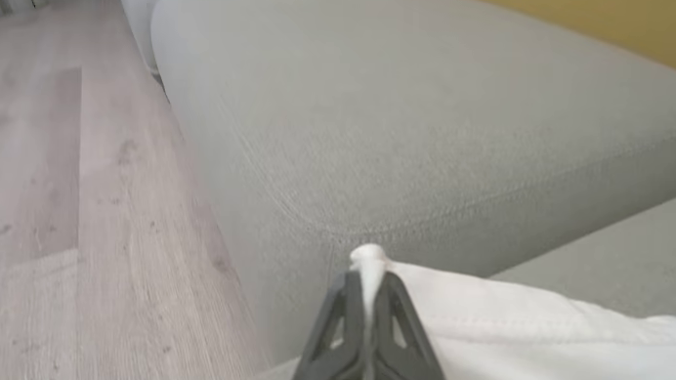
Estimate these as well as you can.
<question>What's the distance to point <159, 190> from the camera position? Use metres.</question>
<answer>Maybe 1.078 m.</answer>
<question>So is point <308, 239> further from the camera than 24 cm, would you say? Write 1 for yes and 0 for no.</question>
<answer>1</answer>
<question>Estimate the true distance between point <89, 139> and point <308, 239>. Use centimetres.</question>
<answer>Roughly 115.7 cm.</answer>
